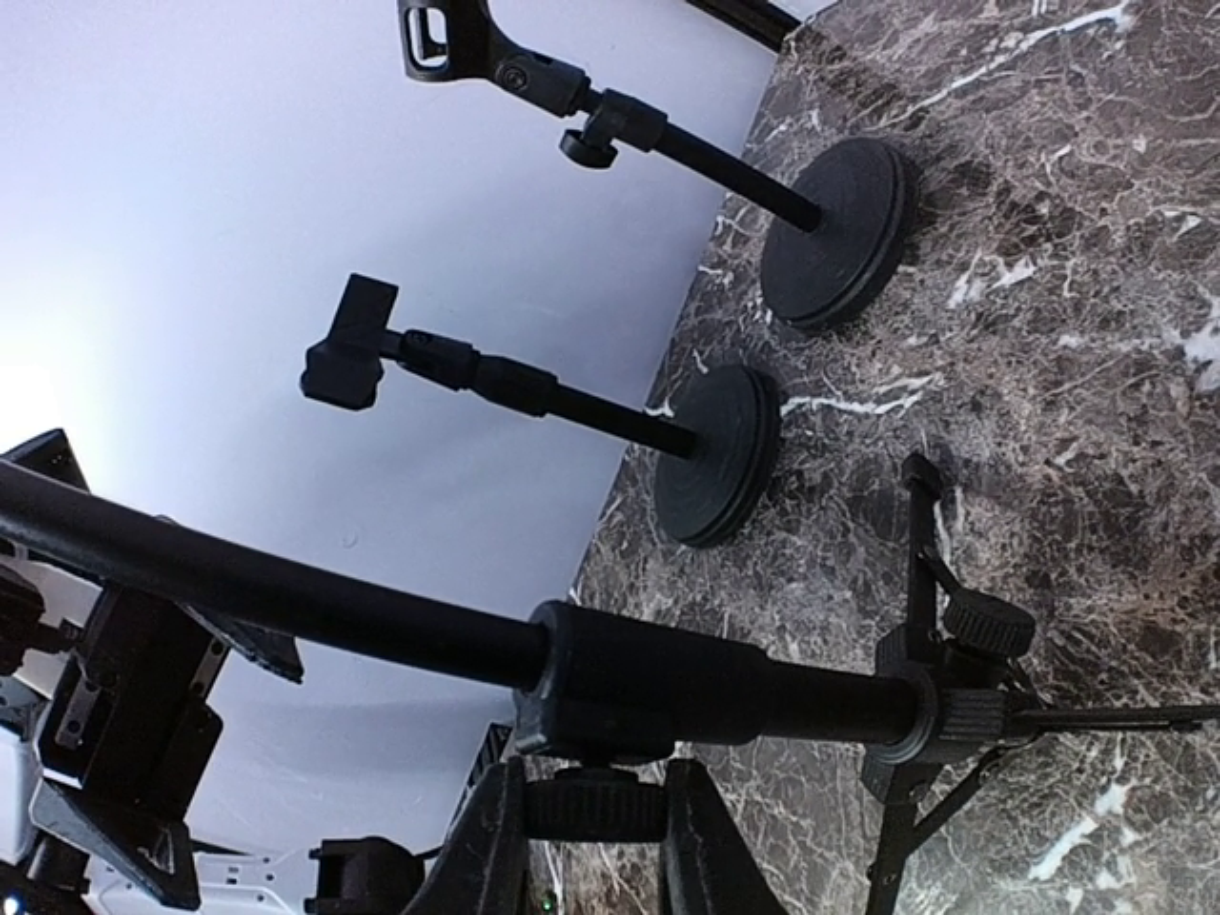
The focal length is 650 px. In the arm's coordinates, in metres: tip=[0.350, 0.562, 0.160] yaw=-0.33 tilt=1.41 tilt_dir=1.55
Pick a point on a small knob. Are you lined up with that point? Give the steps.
Small knob: pixel (595, 803)
Spot straight below the gripper: (1038, 798)
Gap right in the image ≈ 0.011 m (measured in the arm's xy plane; from this camera angle, the point appears left of the landing spot)
Gap up in the image ≈ -0.006 m
Image right, in the arm's axes = (cos(yaw), sin(yaw)) = (cos(-0.33), sin(-0.33)) = (0.946, -0.324)
Image up, in the arm's axes = (-sin(yaw), cos(yaw)) = (0.324, 0.946)
Move = gap right * image right + gap up * image up = 0.011 * (0.946, -0.324) + (-0.006) * (0.324, 0.946) = (0.008, -0.009) m
Goal = tip + move = (0.350, 0.562) + (0.008, -0.009) = (0.358, 0.553) m
Distance to move = sqrt(0.008^2 + (-0.009)^2) = 0.012 m
Lined up (within 0.02 m)? 0.012 < 0.02, so yes
